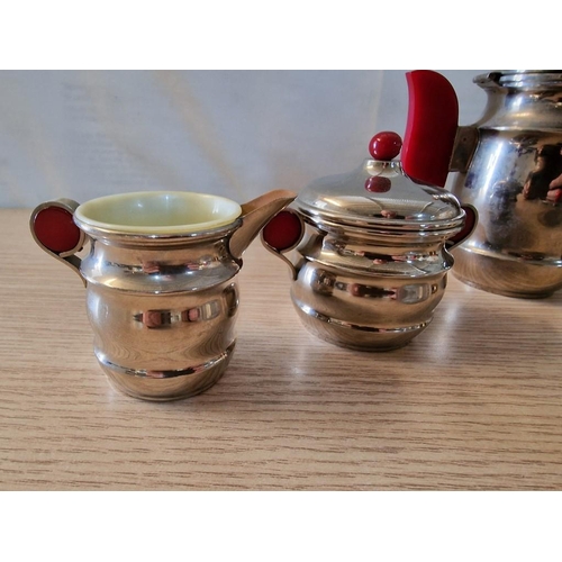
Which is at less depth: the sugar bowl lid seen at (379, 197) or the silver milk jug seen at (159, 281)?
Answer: The silver milk jug is nearer.
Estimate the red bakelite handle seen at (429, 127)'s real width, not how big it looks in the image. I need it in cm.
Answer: About 3.1 cm across.
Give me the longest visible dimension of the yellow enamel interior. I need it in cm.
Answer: 7.8 cm or so.
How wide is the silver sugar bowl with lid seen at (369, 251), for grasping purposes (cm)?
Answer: 10.5 cm
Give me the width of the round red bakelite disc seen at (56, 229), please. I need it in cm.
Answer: I'd put it at 2.2 cm.
